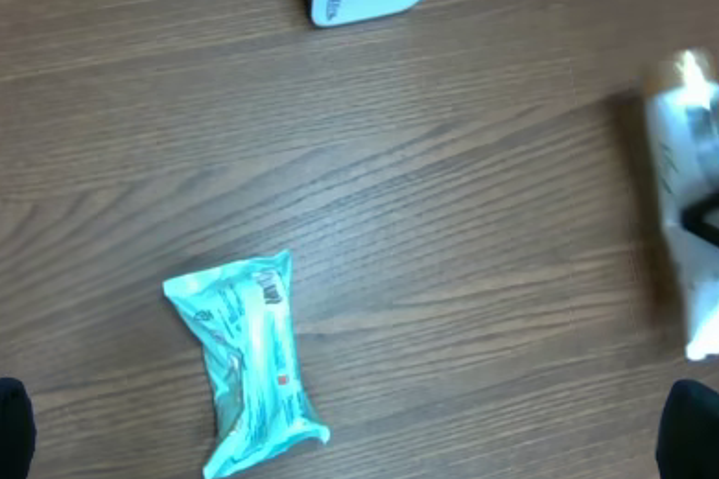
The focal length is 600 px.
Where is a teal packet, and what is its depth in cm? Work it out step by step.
Pixel: (229, 299)
Opposite edges: (225, 266), (267, 457)
Size in pixels = sqrt((267 - 225)^2 + (457 - 266)^2) = 196 px
Actual size ≈ 12.1 cm
Distance from the camera = focal length * actual size / size in pixels = 600 * 12.1 / 196 = 37.0 cm
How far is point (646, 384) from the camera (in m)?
0.438
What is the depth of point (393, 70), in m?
0.457
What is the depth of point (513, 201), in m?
0.451
